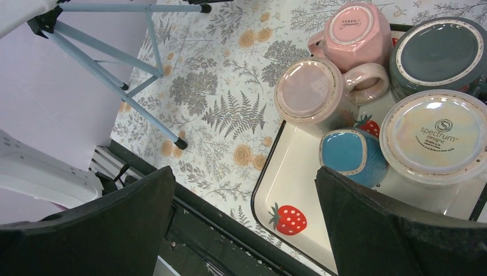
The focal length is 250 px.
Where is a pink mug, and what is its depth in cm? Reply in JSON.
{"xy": [354, 38], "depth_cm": 27.5}
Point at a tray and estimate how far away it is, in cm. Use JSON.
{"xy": [285, 191], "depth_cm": 40.5}
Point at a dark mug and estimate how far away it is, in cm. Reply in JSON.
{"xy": [439, 57], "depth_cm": 24.9}
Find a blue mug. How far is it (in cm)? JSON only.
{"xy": [350, 153], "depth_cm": 26.4}
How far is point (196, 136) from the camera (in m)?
0.540
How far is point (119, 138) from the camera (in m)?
0.702
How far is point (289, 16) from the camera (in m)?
0.461
